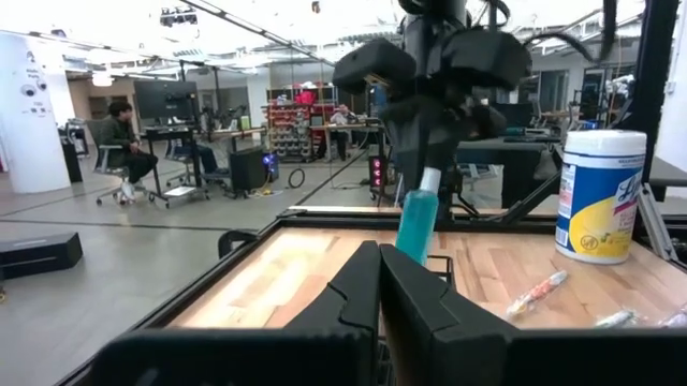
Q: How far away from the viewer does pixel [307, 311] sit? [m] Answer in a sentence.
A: The distance between the lens and pixel [307, 311] is 0.064 meters.
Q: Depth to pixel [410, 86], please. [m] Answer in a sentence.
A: Relative to the camera, pixel [410, 86] sits at a depth of 0.301 meters.
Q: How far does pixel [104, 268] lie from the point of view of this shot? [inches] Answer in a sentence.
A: From the viewpoint of this photo, pixel [104, 268] is 87.3 inches away.
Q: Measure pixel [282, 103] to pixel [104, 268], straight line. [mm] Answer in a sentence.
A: The distance from pixel [282, 103] to pixel [104, 268] is 3065 millimeters.
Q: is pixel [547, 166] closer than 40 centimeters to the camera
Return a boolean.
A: False
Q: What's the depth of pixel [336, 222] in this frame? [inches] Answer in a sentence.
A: The camera is separated from pixel [336, 222] by 29.3 inches.
